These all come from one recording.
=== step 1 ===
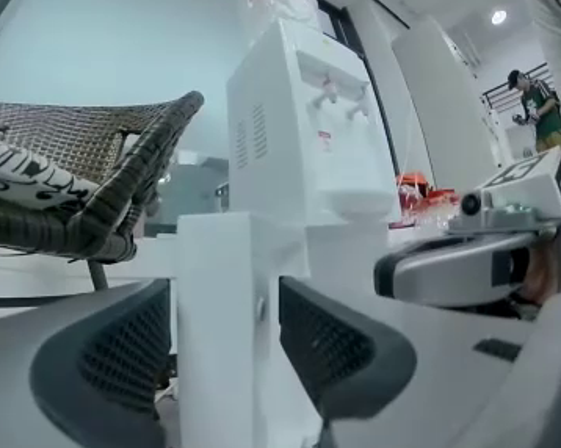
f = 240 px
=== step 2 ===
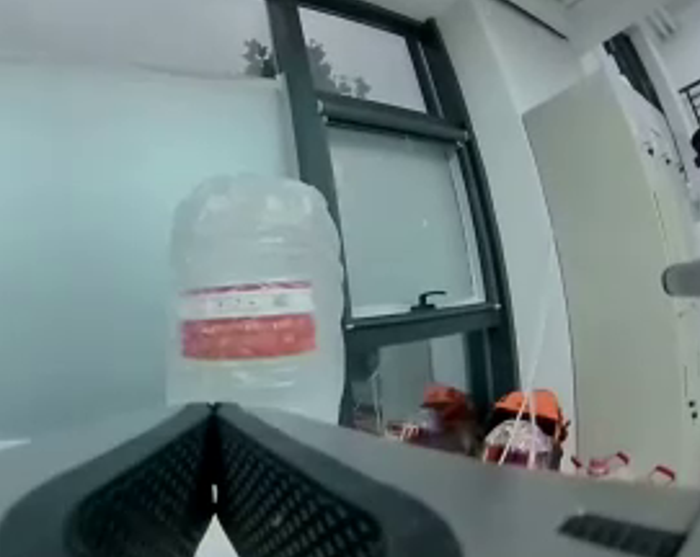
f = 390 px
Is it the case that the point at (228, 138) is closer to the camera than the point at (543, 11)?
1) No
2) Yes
2

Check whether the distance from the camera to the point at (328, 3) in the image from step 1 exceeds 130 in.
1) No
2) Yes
1

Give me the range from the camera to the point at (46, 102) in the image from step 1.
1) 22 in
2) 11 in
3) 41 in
1

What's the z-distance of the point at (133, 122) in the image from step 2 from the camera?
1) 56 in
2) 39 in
2

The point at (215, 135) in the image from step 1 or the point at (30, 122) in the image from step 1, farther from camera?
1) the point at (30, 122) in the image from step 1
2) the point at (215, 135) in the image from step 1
2

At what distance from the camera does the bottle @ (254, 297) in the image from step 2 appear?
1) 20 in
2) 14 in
1

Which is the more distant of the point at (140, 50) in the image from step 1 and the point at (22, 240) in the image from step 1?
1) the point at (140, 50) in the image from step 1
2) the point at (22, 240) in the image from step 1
1

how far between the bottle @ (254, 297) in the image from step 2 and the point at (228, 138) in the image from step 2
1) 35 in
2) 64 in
1

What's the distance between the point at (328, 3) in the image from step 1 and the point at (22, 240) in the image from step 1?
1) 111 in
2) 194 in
1

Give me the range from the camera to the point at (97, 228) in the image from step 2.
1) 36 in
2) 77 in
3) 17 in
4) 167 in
1

